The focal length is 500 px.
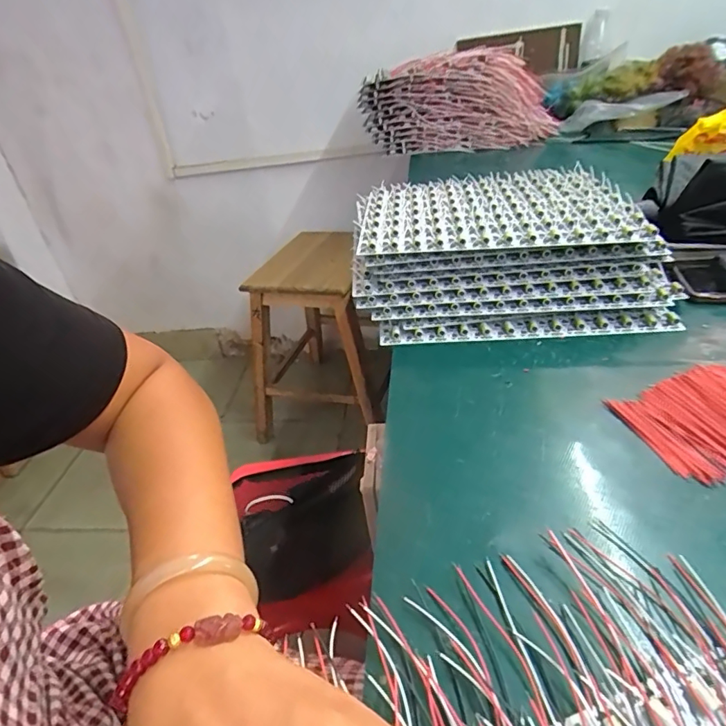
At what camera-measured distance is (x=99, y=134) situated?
144.0 centimetres

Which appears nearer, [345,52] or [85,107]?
[345,52]

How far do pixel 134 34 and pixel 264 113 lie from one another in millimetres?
371

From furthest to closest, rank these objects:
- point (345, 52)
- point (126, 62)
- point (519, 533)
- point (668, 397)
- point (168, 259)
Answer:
1. point (168, 259)
2. point (126, 62)
3. point (345, 52)
4. point (668, 397)
5. point (519, 533)

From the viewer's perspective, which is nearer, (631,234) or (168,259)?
(631,234)

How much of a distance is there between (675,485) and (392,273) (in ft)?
1.00

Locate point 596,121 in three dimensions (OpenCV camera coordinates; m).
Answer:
(0.493, -0.509, 1.049)

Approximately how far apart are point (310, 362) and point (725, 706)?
1.61 metres

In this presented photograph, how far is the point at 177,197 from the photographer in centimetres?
150.3

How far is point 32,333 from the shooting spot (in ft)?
0.88

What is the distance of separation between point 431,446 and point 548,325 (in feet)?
0.65

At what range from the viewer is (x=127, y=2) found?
126.7cm

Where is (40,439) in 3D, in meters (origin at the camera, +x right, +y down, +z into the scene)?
(-0.178, 0.042, 0.275)

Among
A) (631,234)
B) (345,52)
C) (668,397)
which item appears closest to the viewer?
(668,397)

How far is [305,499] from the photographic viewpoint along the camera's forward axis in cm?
71.8

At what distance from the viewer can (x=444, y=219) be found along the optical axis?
0.55 m

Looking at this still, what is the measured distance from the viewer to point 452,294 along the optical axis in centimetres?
50.2

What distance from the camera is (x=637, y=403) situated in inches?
15.43

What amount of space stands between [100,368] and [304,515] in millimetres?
465

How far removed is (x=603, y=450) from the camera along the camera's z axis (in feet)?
1.17

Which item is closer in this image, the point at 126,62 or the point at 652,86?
the point at 652,86

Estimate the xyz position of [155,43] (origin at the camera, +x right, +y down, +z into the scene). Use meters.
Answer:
(-0.553, -0.850, 1.325)

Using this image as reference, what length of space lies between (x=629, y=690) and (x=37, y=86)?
180.3cm
